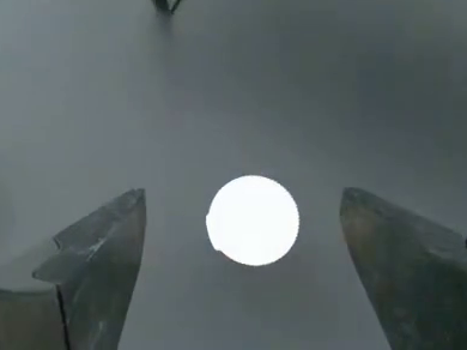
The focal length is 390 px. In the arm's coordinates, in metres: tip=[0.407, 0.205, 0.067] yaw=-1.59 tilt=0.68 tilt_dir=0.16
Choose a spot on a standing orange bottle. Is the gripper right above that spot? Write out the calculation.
Standing orange bottle: pixel (253, 222)
Where the gripper would land: (243, 206)
Error right in the image ≈ 0.003 m
Error up in the image ≈ -0.005 m
Image right, in the arm's axes = (cos(yaw), sin(yaw)) = (cos(-1.59), sin(-1.59)) = (-0.019, -1.000)
Image up, in the arm's axes = (-sin(yaw), cos(yaw)) = (1.000, -0.019)
Move = error right × image right + error up × image up = 0.003 × (-0.019, -1.000) + (-0.005) × (1.000, -0.019) = (-0.005, -0.003) m
Target = tip + move = (0.407, 0.205) + (-0.005, -0.003) = (0.402, 0.202) m
Length of the move = √((-0.005)² + (-0.003)²) = 0.006 m
Lined up (within 0.02 m)? 0.006 < 0.02, so yes
